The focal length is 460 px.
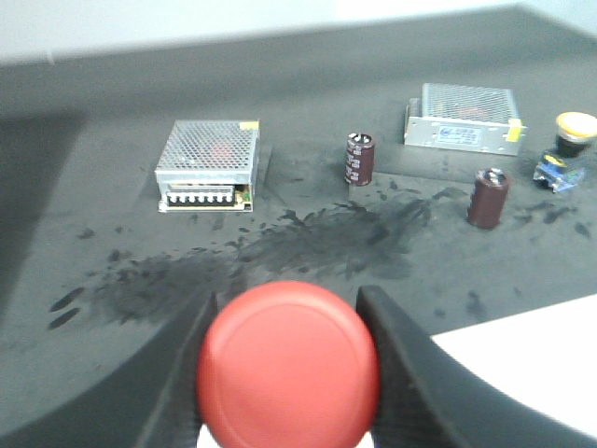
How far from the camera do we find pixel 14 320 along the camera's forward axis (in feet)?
1.220

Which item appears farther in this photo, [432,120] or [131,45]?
[131,45]

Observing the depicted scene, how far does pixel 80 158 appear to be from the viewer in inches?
22.29

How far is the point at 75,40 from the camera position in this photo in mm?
836

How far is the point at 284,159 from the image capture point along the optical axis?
55.4 centimetres

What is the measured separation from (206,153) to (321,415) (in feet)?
1.417

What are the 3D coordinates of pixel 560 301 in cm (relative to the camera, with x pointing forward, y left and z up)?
(37.4, -22.0, -7.7)

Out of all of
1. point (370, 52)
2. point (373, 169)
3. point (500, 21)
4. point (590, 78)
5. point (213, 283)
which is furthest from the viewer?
point (500, 21)

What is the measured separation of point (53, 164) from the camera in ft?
1.823

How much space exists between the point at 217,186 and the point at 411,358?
1.332 feet

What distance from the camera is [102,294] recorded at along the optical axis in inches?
15.39

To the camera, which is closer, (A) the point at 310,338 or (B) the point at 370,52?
(A) the point at 310,338

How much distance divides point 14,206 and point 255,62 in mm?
464

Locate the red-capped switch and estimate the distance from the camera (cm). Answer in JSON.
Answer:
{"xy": [287, 365], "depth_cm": 8.7}

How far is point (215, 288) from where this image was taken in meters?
0.392

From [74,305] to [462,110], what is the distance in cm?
46.6

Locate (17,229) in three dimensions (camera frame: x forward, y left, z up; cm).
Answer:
(46.2, 26.6, -2.4)

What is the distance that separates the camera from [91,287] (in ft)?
1.306
